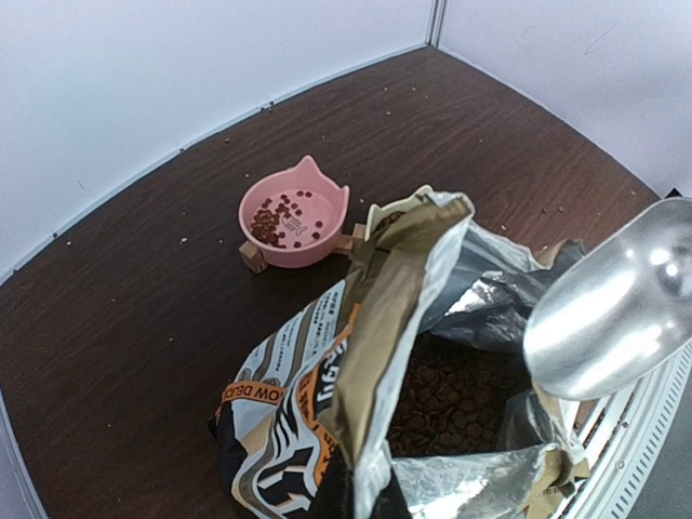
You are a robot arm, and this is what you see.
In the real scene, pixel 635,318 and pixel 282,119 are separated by 61.1 centimeters, point to point.
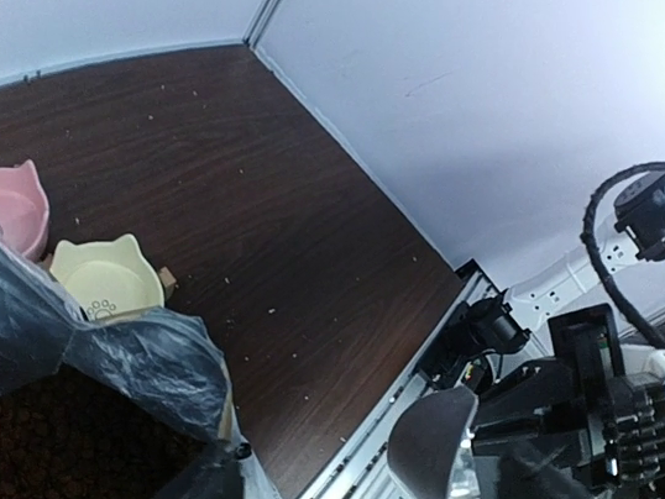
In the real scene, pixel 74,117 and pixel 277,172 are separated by 33.8 centimeters, point to point.
